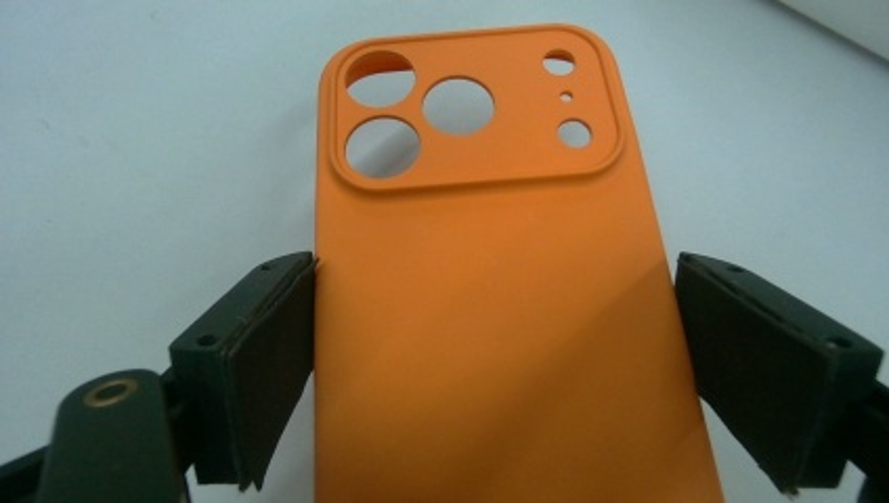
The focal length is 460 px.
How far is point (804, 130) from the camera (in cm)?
15.6
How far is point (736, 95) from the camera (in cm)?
16.1
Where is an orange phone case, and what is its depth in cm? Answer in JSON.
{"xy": [504, 382], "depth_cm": 8.0}
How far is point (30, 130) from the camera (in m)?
0.153
